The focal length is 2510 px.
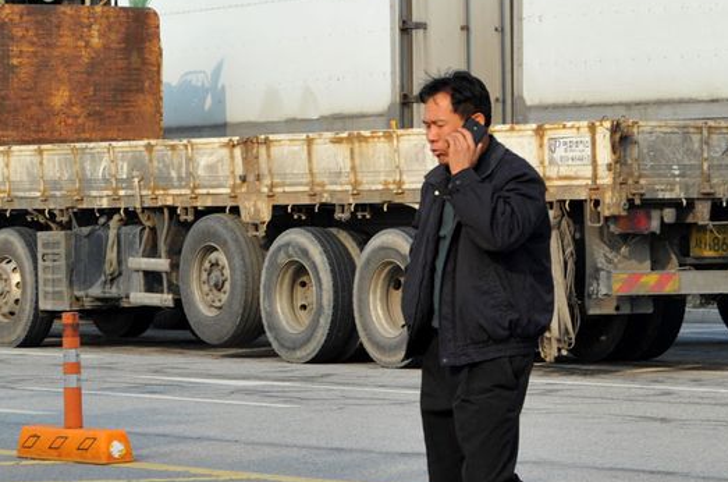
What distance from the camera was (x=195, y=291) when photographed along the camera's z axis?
22509 millimetres

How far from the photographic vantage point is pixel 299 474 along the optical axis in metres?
13.4

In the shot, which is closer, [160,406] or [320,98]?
[160,406]

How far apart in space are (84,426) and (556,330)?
461 centimetres

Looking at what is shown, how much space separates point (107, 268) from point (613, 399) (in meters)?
7.19

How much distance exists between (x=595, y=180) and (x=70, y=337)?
5.98 meters

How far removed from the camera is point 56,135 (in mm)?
25313

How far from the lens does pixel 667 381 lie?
63.5ft

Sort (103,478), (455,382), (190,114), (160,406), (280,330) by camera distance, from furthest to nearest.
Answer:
(190,114)
(280,330)
(160,406)
(103,478)
(455,382)

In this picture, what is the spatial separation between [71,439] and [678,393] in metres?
5.64

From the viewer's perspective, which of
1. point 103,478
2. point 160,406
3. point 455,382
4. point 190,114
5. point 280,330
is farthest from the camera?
point 190,114

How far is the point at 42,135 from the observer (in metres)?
25.3

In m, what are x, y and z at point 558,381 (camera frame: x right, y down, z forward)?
(1.52, 1.09, 19.66)

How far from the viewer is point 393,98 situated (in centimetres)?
2398

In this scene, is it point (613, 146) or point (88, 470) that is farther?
point (613, 146)

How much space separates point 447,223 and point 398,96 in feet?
51.3

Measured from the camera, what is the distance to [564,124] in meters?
18.9

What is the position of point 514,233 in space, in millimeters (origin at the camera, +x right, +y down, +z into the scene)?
(486, -25, 8138)

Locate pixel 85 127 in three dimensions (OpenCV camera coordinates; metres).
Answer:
(-2.82, -1.15, 25.40)

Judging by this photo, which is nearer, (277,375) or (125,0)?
(277,375)

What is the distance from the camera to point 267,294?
21.7m

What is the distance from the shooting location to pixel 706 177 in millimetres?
18956

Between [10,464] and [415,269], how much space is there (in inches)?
239
